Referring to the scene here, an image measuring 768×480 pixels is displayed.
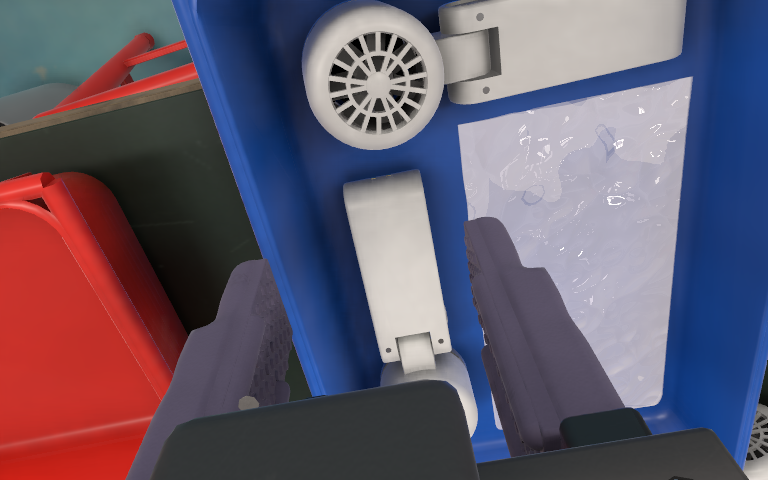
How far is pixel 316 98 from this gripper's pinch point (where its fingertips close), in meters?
0.091

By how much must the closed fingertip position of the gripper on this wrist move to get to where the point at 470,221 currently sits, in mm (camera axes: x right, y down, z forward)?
(27, -17, -10)

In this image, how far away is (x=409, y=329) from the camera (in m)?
0.300

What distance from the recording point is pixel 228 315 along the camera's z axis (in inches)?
5.08

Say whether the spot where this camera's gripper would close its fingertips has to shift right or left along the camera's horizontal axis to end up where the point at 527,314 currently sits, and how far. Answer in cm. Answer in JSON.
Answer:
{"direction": "right", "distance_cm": 3.2}

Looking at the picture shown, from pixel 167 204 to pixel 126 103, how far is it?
57mm

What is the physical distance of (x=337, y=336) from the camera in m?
0.316

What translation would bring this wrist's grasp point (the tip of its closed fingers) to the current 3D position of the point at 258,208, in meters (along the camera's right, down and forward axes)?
(-0.052, -0.025, 0.078)

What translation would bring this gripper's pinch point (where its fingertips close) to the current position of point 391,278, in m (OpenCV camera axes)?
(0.007, 0.009, 0.130)

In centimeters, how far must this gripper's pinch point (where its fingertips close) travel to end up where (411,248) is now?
12.5

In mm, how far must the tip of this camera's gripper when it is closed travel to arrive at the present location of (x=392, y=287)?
133

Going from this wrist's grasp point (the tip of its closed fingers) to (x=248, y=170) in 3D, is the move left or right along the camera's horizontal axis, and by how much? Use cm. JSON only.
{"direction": "left", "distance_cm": 5.5}

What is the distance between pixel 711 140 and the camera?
0.906 feet

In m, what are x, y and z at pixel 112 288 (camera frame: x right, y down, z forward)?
(-0.124, 0.022, 0.243)

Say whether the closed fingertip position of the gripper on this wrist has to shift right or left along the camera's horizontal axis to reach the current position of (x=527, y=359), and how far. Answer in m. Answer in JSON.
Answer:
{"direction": "right", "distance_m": 0.030}

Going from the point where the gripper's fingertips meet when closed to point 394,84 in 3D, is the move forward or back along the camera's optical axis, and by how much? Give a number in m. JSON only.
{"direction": "forward", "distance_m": 0.058}

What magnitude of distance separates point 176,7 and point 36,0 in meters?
0.951

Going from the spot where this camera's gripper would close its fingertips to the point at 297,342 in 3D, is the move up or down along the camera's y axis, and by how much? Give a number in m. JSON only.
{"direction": "down", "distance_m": 0.041}

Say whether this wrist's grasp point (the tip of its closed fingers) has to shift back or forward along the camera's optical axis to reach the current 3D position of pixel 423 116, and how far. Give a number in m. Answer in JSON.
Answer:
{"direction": "forward", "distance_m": 0.065}

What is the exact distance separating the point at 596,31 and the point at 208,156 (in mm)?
199
